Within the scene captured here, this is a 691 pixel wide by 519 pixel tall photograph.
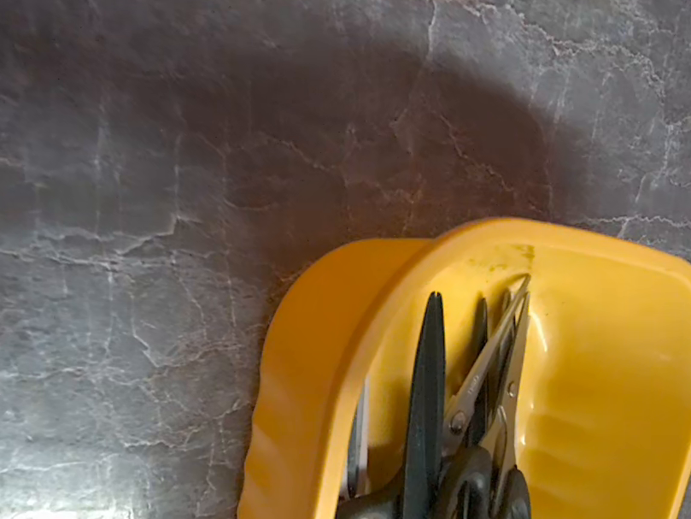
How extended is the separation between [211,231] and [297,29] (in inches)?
2.39

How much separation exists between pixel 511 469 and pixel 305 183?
13.1 cm

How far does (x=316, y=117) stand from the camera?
0.616 feet

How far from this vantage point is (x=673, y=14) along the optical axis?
10.95 inches

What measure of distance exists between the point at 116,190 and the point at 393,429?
0.127 metres

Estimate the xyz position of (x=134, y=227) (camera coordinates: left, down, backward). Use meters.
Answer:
(0.060, -0.008, -0.160)

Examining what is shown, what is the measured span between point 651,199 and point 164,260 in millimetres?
233

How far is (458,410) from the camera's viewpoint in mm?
218

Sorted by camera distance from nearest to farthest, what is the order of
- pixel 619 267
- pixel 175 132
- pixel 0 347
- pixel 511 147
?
pixel 0 347 < pixel 175 132 < pixel 619 267 < pixel 511 147

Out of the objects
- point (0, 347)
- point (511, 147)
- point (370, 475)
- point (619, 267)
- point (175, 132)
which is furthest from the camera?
point (511, 147)

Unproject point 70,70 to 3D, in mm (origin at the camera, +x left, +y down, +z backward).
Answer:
(70, -43, -147)

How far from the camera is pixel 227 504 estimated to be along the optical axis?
0.186 meters

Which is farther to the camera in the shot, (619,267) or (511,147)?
(511,147)

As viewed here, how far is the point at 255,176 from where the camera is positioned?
17.9 centimetres

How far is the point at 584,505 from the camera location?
240 mm

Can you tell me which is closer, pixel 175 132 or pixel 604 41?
pixel 175 132

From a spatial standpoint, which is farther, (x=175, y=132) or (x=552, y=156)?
(x=552, y=156)

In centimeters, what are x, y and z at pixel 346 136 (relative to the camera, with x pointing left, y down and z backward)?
(0.1, -3.5, -19.5)

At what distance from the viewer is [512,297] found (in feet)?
0.780

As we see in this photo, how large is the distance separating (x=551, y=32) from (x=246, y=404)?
0.564 ft

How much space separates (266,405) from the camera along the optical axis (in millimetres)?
168

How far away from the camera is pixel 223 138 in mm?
172

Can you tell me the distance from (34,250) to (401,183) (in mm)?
120
